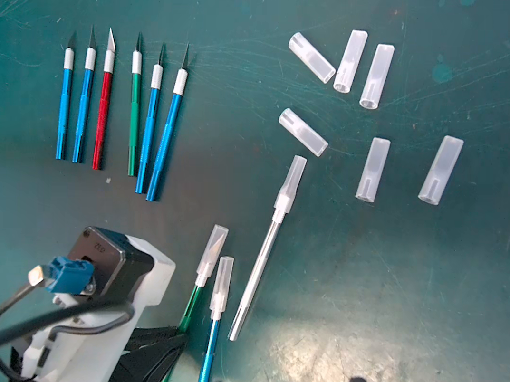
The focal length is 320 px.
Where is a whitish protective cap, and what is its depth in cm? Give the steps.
Pixel: (446, 158)
Endpoints: (427, 202), (454, 137)
Apparent size = √((454 − 427)² + (202 − 137)²) = 70 px
Real size ≈ 4.2 cm
Distance from the camera = focal length × real size ÷ apparent size = 320 × 4.2 ÷ 70 = 19.2 cm
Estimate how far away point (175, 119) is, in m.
0.294
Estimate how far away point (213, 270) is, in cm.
27.1
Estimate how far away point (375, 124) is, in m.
0.226
